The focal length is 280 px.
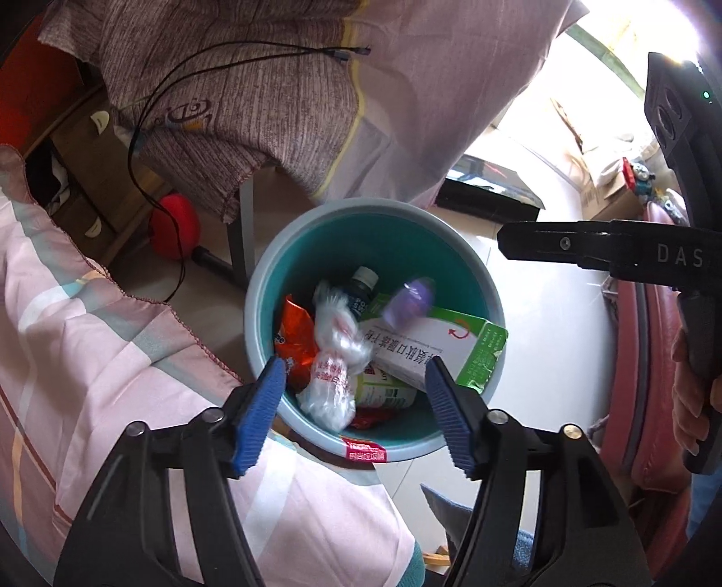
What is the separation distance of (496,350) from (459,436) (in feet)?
0.513

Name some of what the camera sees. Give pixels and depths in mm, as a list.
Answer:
- bin (266, 289): 223 mm

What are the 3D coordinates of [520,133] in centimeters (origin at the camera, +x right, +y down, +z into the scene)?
(100.8, -95.6, 123.6)

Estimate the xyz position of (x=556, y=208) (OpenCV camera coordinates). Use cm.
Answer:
(98.3, -40.8, 102.4)

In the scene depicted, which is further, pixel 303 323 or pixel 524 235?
pixel 303 323

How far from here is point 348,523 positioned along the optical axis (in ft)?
0.365

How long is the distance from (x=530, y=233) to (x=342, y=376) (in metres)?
0.193

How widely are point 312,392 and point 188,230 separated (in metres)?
0.537

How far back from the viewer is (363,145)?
33.6cm

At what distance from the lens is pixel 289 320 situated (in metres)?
0.265

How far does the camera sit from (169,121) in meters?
0.213

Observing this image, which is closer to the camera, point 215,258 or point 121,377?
point 121,377

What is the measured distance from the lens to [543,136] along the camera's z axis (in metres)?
1.249

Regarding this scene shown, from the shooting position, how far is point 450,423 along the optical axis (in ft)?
0.272

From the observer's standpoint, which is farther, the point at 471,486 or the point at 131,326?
the point at 471,486

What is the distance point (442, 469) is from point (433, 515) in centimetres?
13.1

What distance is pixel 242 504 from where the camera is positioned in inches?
3.87

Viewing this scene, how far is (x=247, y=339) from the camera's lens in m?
0.190
